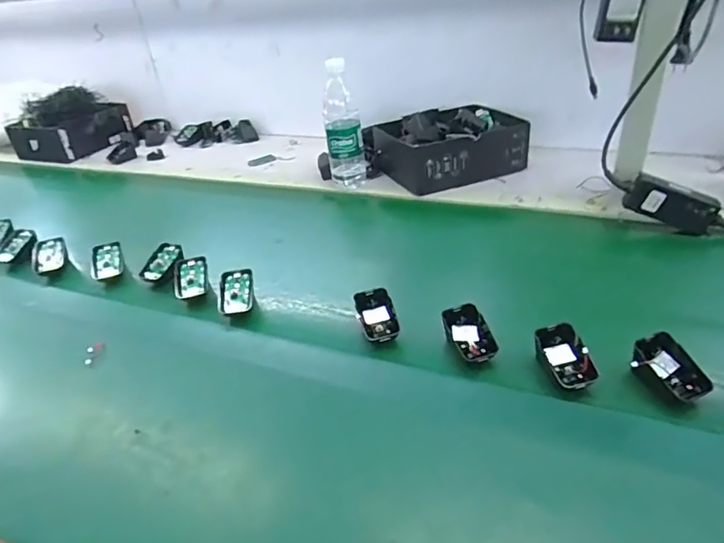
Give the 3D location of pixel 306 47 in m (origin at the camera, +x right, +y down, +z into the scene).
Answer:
(-0.131, -0.527, 1.168)

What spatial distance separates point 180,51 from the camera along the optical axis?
1301mm

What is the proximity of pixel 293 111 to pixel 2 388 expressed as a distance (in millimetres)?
901

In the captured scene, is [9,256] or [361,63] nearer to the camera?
[9,256]

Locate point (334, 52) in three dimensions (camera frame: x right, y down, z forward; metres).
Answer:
(-0.063, -0.502, 1.143)

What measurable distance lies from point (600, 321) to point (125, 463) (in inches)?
26.84

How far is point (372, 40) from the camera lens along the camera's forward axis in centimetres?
108.4

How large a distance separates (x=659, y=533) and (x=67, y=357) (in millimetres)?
647

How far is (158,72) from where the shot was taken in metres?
1.346

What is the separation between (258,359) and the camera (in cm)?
58.7

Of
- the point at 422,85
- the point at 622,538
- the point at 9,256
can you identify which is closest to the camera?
the point at 622,538

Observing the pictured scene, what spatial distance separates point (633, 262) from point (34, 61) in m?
1.667

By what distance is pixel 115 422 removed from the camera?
0.529 m

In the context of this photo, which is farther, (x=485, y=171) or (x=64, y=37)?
(x=64, y=37)

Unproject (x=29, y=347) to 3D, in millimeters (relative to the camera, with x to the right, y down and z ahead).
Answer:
(-431, 99, 646)

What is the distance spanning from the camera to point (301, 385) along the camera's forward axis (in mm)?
548

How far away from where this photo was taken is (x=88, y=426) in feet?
1.736

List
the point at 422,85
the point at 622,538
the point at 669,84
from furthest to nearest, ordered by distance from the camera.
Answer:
1. the point at 669,84
2. the point at 422,85
3. the point at 622,538

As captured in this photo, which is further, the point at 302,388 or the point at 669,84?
the point at 669,84

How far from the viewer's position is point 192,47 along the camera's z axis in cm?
128.7

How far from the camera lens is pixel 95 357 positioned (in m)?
0.616

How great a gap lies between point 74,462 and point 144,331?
18.9 centimetres

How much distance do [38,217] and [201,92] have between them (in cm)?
60.0
